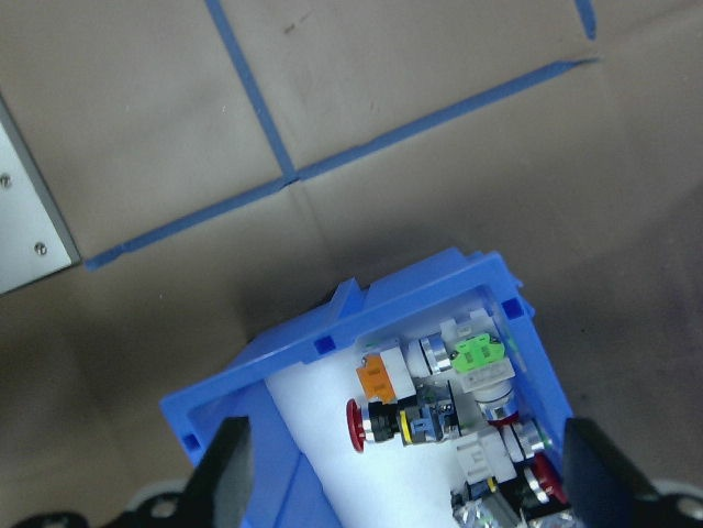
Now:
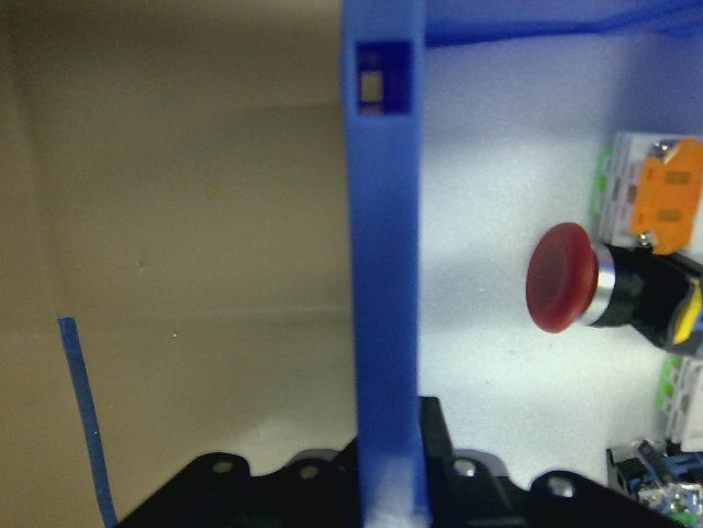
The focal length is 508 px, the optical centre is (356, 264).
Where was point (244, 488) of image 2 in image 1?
on the gripper
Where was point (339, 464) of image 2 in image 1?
on the gripper
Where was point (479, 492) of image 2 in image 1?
on the gripper
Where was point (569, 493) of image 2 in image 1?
on the gripper
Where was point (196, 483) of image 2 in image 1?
on the gripper
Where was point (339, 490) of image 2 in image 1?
on the gripper
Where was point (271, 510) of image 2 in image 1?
on the gripper
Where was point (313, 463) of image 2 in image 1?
on the gripper
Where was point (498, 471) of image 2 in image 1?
on the gripper
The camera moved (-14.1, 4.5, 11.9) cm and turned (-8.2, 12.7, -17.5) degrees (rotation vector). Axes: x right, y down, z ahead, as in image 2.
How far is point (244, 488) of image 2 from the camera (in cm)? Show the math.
Match in image 1: it moves with the camera, so can't triangulate
Depth by eye ≈ 10.5 cm
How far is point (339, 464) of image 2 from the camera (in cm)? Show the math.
Match in image 1: it moves with the camera, so can't triangulate
Depth by eye ≈ 11.8 cm
